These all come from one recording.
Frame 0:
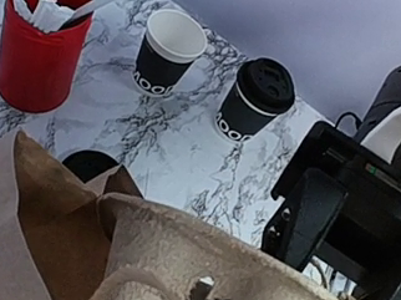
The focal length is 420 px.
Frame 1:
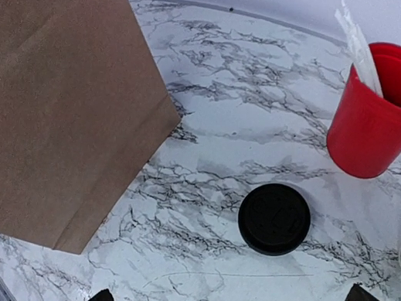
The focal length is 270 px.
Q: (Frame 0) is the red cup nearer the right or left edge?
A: left
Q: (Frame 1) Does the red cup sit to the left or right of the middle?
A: right
